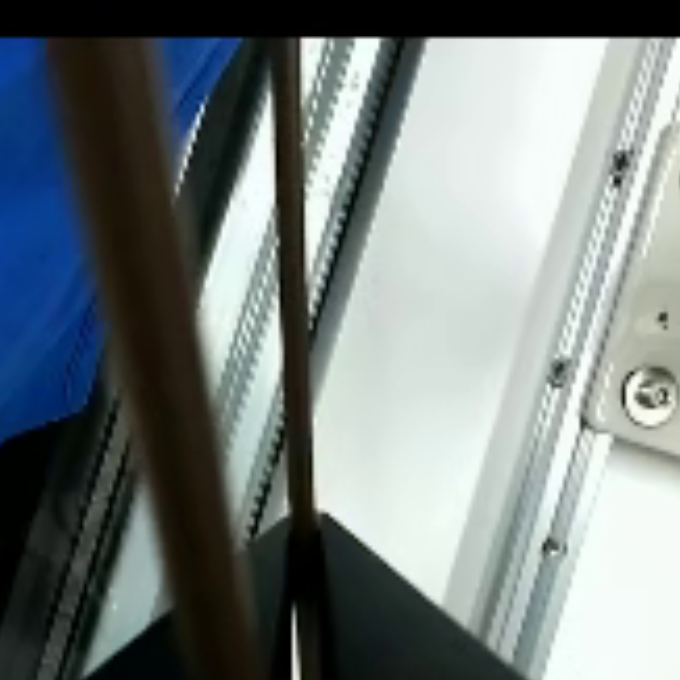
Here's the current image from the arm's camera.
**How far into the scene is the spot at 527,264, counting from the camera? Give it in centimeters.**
31.8 cm

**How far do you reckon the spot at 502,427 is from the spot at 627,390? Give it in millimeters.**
39 mm

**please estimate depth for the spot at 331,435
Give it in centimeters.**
29.5 cm

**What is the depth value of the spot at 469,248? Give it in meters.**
0.311 m

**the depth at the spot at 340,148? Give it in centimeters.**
30.1 cm

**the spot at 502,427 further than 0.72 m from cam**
no

